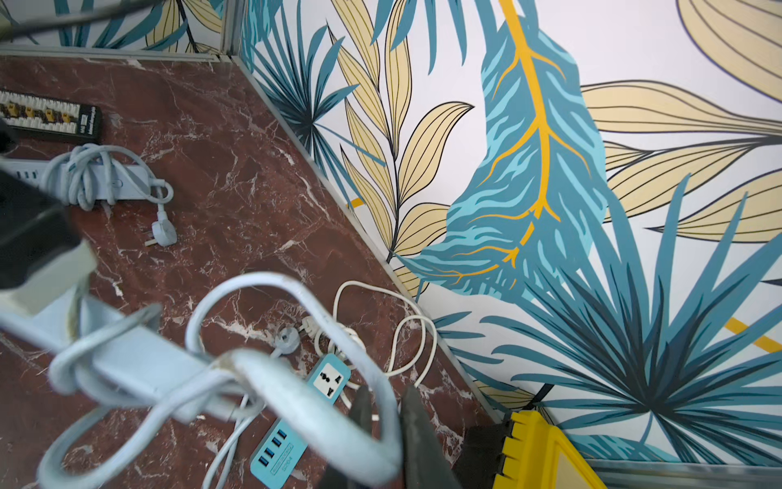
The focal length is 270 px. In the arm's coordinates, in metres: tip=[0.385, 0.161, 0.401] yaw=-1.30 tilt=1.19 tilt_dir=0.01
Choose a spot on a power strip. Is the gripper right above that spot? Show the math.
Power strip: pixel (281, 449)
Where the gripper would land: (380, 398)
Error right in the picture: about 0.063 m (measured in the arm's xy plane; from this camera angle, the point appears left of the landing spot)
Error up in the picture: about -0.005 m
Picture right, in the arm's axes = (cos(yaw), sin(yaw)) = (cos(-1.30), sin(-1.30)) = (0.267, -0.964)
Picture up, in the arm's axes = (-sin(yaw), cos(yaw)) = (0.964, 0.267)
Move = error right * picture right + error up * picture up = 0.063 * (0.267, -0.964) + (-0.005) * (0.964, 0.267) = (0.012, -0.062) m
New position = tip + move = (0.385, 0.161) + (0.012, -0.062) = (0.397, 0.099) m
Distance to move = sqrt(0.012^2 + (-0.062)^2) = 0.063 m
Lined up (within 0.02 m)? 0.063 >= 0.02, so no
